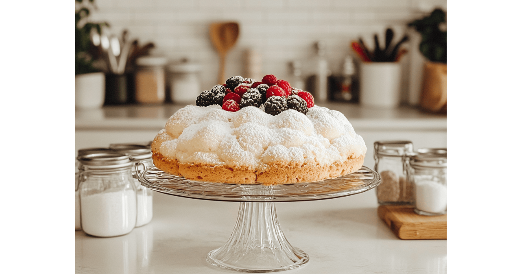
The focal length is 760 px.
hey which is further back, the wooden spoon seen at column 223, row 42 or the berry garnish on cake seen at column 257, row 95
Between the wooden spoon seen at column 223, row 42 and the berry garnish on cake seen at column 257, row 95, the one lying at greater depth is the wooden spoon.
I'd like to know which is nearer the camera: the small glass jar seen at column 106, row 195 or the white ceramic canister seen at column 380, row 84.
Of the small glass jar seen at column 106, row 195 and the white ceramic canister seen at column 380, row 84, nearest the camera position is the small glass jar.
Give me the depth of the glass jar with clasp lid seen at column 141, row 190.
By my estimate, the glass jar with clasp lid seen at column 141, row 190 is 104.6 cm from the camera.
Can you tell how far the surface at column 122, row 196 is from the camera?
From where the picture was taken, the surface at column 122, row 196 is about 100.3 cm away.
Is distance camera to the surface at column 246, row 159 smaller than 40 cm?
no
Tell me the distance from the viewpoint to the surface at column 369, row 82.
Relative to the camera, the surface at column 369, row 82 sits at a depth of 195.0 cm.
Give the depth of the surface at column 322, row 39 relative to the camera.
Along the camera's viewing axis, the surface at column 322, row 39 is 207.2 cm out.
